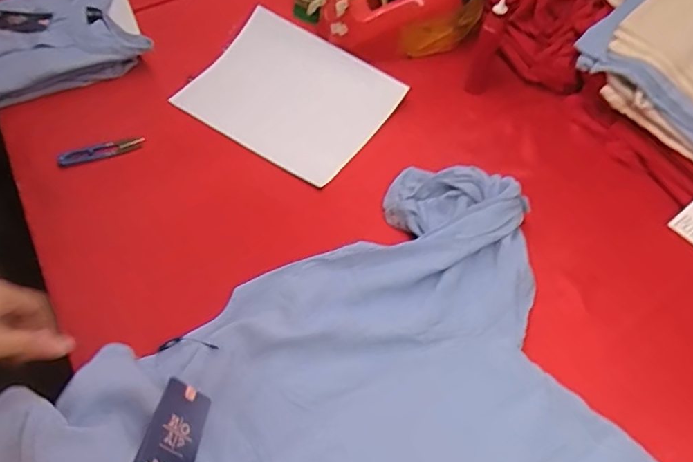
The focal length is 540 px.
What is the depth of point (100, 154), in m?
0.671
